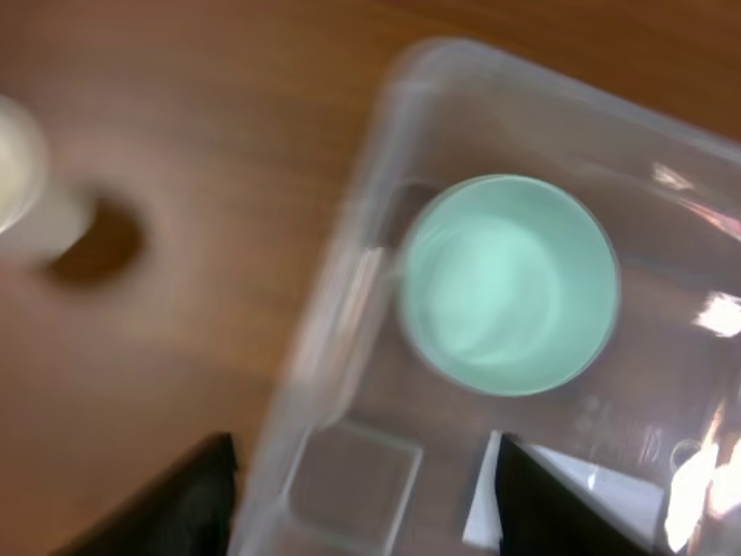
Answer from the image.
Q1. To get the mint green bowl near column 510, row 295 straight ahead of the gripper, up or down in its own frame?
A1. down

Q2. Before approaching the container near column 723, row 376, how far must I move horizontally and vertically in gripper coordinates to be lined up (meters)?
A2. 0.242 m to the right; 0.136 m down

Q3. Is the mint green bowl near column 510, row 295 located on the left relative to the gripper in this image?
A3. no

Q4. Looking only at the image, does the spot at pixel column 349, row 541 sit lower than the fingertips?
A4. yes

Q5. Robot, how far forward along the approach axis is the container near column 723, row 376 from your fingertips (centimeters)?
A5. approx. 20.4 cm

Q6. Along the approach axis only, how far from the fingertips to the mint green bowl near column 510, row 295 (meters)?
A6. approx. 0.204 m

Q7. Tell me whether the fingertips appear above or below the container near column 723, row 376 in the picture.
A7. below

